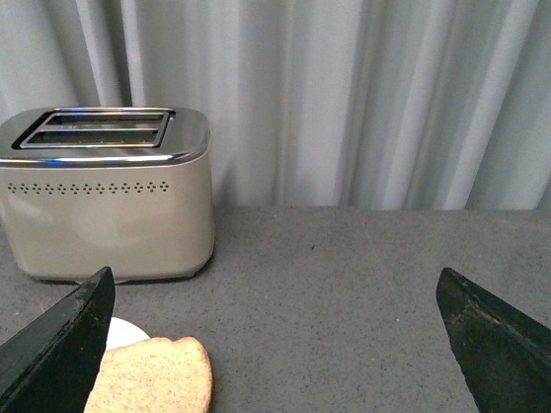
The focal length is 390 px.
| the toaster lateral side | Left |
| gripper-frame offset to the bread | 7.9 centimetres to the left; 25.7 centimetres down; 14.6 centimetres forward |
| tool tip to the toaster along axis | 28.2 centimetres |
